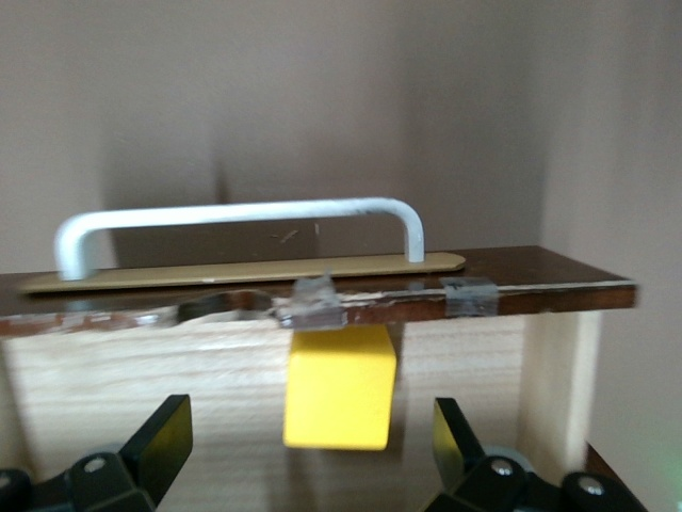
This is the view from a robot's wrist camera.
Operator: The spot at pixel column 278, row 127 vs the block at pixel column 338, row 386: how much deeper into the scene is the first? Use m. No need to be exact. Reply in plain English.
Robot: Roughly 0.14 m farther from the camera.
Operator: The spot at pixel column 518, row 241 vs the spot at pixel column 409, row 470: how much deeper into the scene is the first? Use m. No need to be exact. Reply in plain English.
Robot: Roughly 0.09 m farther from the camera.
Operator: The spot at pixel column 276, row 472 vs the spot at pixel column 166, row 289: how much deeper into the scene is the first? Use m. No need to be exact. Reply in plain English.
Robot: Roughly 0.08 m farther from the camera.
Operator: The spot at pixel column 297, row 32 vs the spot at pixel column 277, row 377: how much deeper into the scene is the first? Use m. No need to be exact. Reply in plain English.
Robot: Roughly 0.06 m farther from the camera.
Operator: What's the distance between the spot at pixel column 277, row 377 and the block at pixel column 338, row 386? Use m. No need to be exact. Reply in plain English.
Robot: It's about 0.07 m.
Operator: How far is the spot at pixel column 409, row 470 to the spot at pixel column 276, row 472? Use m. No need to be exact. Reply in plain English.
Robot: Looks like 0.08 m.
